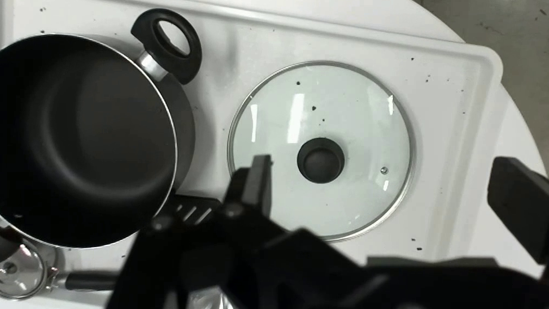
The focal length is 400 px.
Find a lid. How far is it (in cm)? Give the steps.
Location: (319, 102)
Edge pixels: (263, 81), (388, 215)
Size in the image = sqrt((388 - 263)^2 + (215 - 81)^2) = 183 px
Actual size: about 24.6 cm
Depth = focal length * actual size / size in the image = 400 * 24.6 / 183 = 53.8 cm
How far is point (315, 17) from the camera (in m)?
0.50
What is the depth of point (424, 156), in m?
0.53
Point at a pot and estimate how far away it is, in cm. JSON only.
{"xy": [75, 140], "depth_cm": 55.7}
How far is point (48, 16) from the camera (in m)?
0.52
